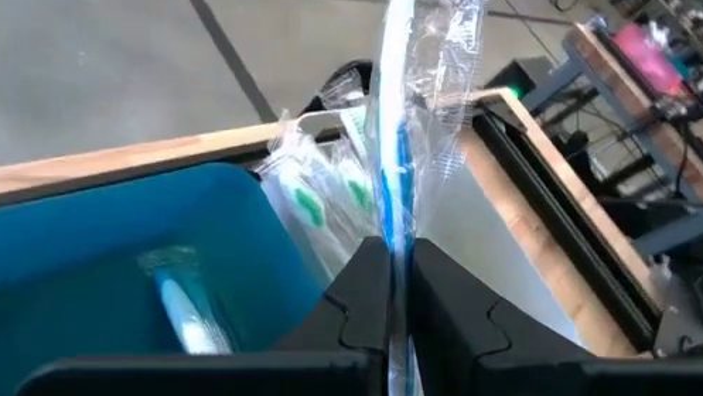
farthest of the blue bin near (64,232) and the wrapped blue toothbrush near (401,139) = The blue bin.
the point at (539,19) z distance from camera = 4287 millimeters.
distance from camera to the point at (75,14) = 1369 millimeters.
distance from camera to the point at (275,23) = 1962 millimeters.
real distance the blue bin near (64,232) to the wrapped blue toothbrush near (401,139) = 153 millimeters.
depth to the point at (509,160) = 525 millimeters.
